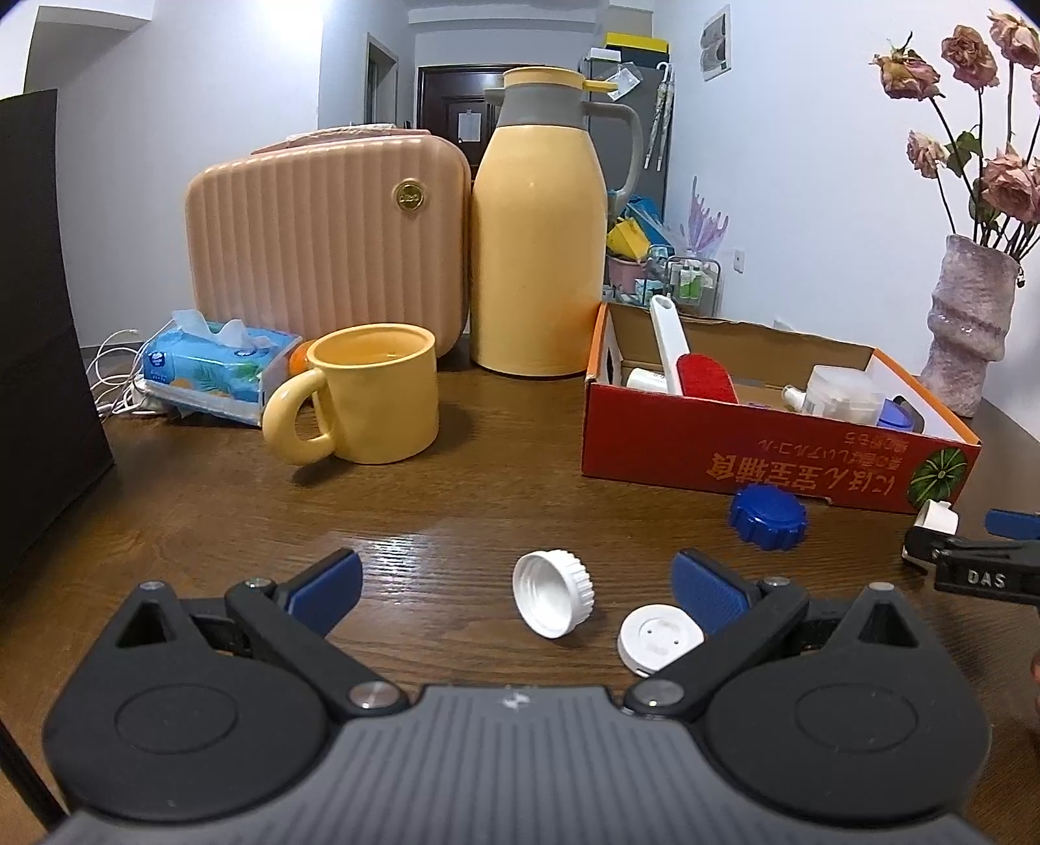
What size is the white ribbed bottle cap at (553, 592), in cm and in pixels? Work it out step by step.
Real size ≈ 4.1 cm
Endpoints: (539, 550), (567, 634)
Size in pixels = sqrt((567 - 539)^2 + (634 - 550)^2) = 89 px
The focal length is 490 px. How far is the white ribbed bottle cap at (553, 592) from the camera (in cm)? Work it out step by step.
Distance = focal length * real size / size in pixels = 490 * 4.1 / 89 = 22.6 cm
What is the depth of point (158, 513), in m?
0.278
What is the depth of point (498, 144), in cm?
41.1
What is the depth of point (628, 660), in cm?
20.2
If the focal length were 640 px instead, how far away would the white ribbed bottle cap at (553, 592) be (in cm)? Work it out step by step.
Distance = focal length * real size / size in pixels = 640 * 4.1 / 89 = 29.5 cm
